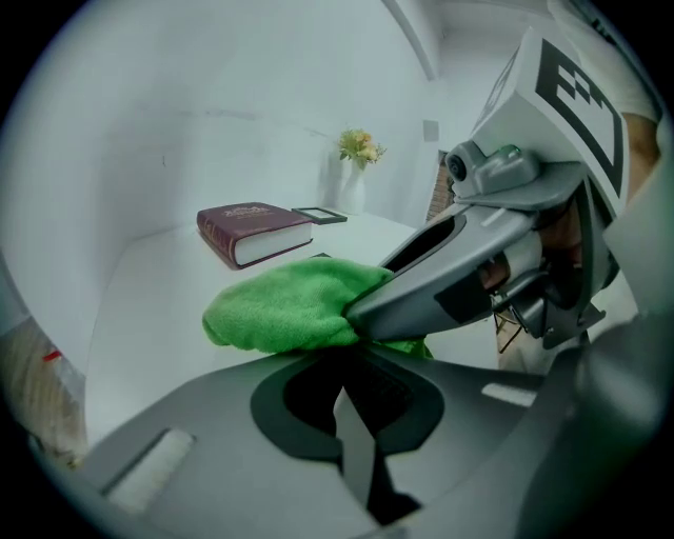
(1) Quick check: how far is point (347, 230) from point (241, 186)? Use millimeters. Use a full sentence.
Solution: A string stretched from point (347, 230) to point (241, 186) would measure 322 millimeters.
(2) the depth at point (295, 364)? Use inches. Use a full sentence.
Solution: Measured from the camera, point (295, 364) is 3 inches away.
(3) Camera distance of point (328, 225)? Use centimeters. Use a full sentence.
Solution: From the viewpoint of this photo, point (328, 225) is 42 centimeters away.
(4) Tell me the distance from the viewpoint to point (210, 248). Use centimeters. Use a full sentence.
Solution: Point (210, 248) is at a depth of 23 centimeters.
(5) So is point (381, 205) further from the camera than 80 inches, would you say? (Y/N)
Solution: N
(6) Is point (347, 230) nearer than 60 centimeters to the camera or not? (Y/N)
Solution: Y
